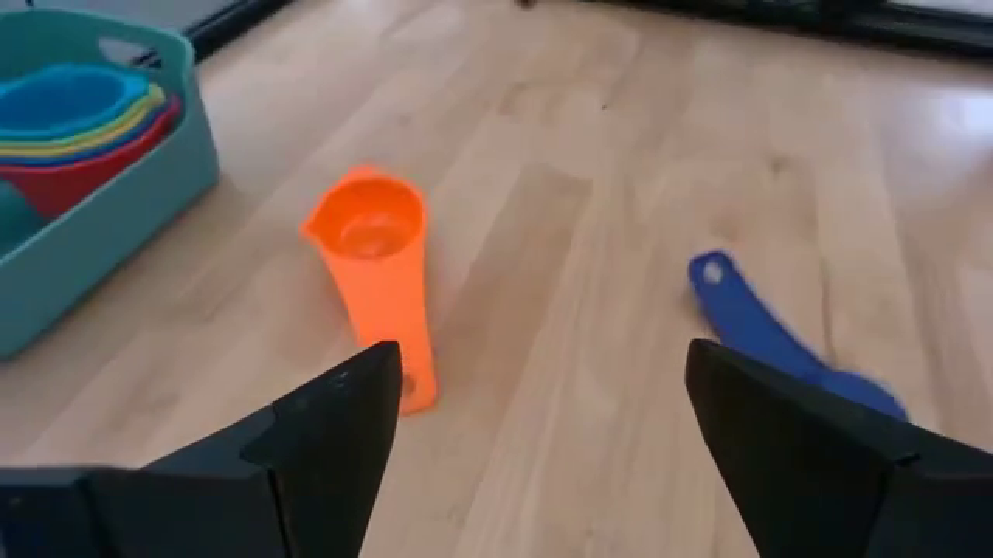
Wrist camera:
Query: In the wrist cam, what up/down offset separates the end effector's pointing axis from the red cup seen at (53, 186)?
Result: up by 1.6 centimeters
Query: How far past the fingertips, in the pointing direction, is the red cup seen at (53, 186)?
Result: 15.4 centimeters
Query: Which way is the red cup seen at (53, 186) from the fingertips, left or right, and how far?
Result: left by 23.5 centimeters
